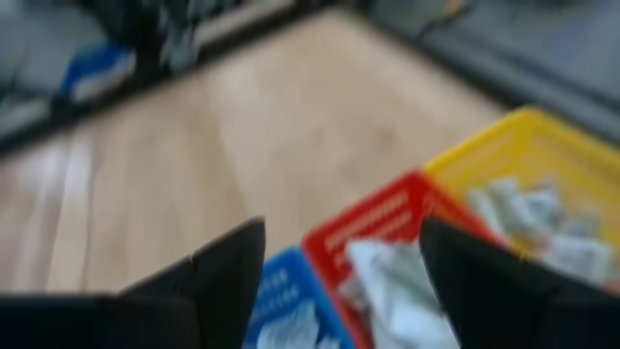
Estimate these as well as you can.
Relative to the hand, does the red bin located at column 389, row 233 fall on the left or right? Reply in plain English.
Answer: Right, I think.
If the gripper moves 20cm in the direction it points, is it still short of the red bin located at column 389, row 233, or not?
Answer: no
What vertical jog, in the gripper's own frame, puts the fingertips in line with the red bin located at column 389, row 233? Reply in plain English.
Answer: Jog 8.3cm down.
